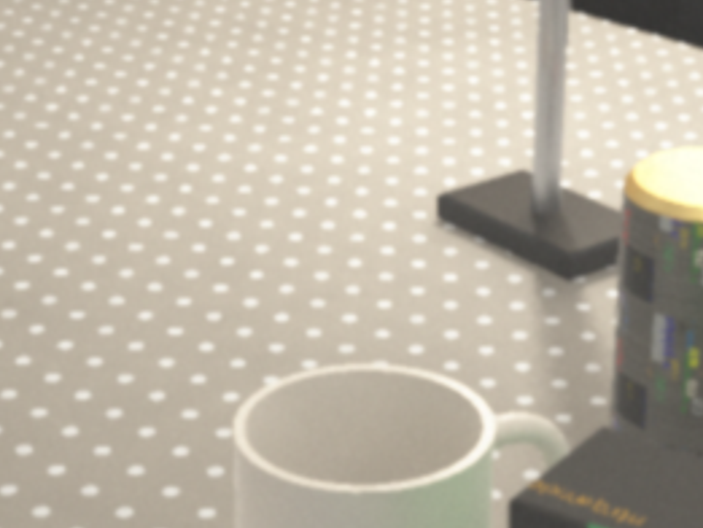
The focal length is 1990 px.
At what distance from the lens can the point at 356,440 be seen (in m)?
0.68

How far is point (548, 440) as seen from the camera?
0.66 metres

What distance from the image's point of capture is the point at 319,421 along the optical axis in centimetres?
67.3

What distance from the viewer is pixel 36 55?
4.078 feet

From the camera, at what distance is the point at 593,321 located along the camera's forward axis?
89.5 cm

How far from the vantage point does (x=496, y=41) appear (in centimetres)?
127.2

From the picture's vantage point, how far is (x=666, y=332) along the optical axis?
2.367ft
